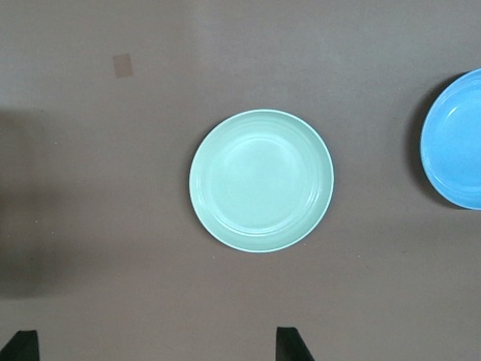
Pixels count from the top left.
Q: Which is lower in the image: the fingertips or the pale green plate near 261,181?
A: The fingertips
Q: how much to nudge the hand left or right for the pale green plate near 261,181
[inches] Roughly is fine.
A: 5 in to the right
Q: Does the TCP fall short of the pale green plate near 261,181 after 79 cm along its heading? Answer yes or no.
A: No
